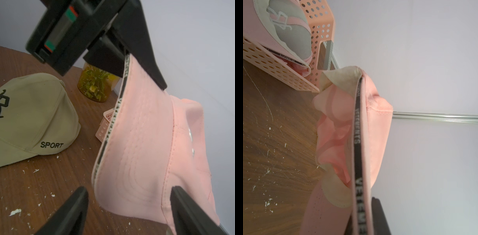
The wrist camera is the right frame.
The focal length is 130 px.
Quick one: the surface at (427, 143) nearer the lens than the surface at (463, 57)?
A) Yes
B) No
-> B)
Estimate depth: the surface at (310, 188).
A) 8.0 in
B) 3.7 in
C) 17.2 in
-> C)
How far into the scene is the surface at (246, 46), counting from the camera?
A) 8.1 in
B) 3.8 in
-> A)
